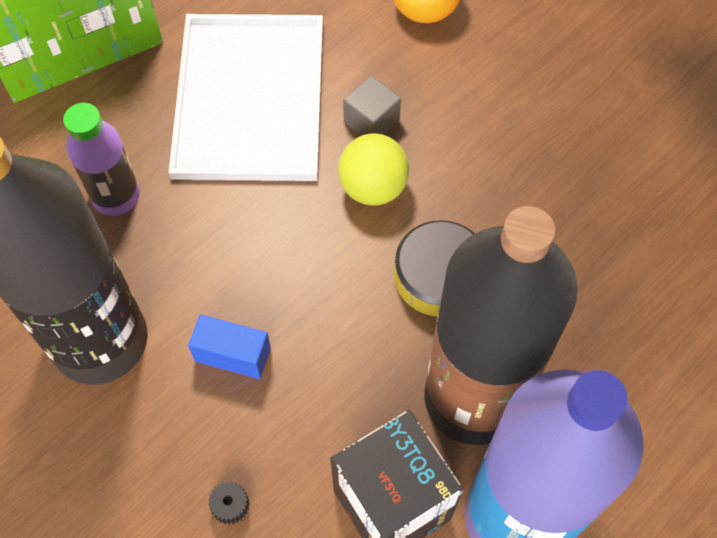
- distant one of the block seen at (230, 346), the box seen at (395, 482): The block.
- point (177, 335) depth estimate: 89.0 centimetres.
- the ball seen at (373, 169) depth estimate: 89.4 centimetres.
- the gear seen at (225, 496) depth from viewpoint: 81.0 centimetres.
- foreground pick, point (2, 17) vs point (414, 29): Point (2, 17).
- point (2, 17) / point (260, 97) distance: 25.3 centimetres.
